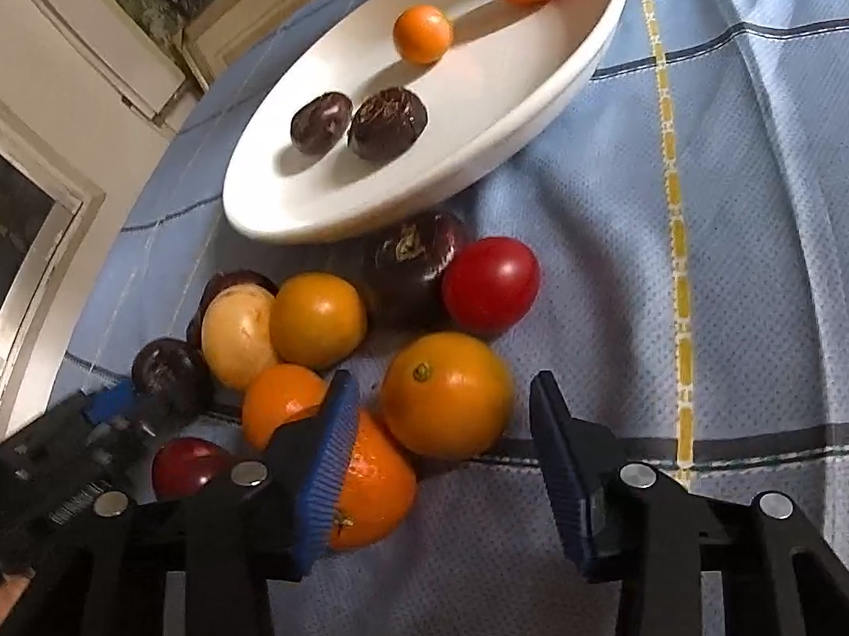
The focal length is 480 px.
Prompt: A rangefinder aimed at the dark fruit near 388,123 accidentally measured the red tomato near 492,278 instead. Is the resulting reading for the dark fruit near 388,123 too low or too high?
Response: too low

Prompt: Ranking the objects by how close they appear to the image's bottom edge, closest first, does the red tomato near 492,278 rank above the dark fruit near 388,123?
Response: yes

Prompt: A caption banner slides in from one edge of the photo. From which edge, top or bottom, must it come to cover the dark fruit near 388,123 before the red tomato near 492,278?
Response: top

Prompt: To make the red tomato near 492,278 as far from the camera as the dark fruit near 388,123, which way would the red tomato near 492,278 need to move, toward the camera or away from the camera?
Response: away from the camera

